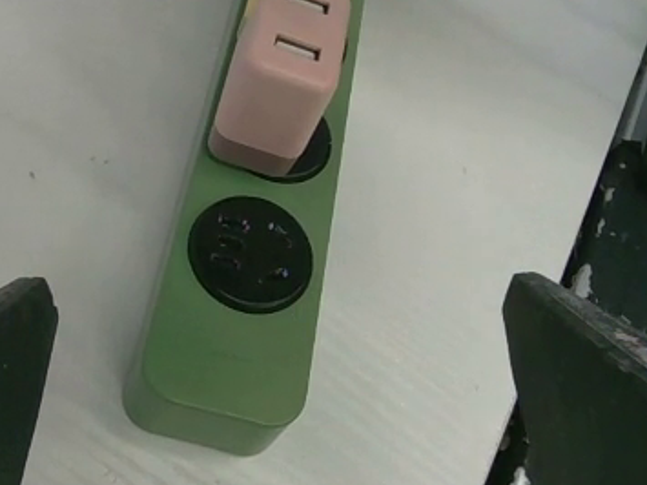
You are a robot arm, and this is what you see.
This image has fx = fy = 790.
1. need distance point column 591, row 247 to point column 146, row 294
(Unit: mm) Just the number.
178
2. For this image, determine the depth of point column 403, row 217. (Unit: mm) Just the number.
291
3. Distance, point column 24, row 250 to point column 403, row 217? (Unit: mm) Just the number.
133
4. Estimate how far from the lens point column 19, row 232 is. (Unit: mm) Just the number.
234
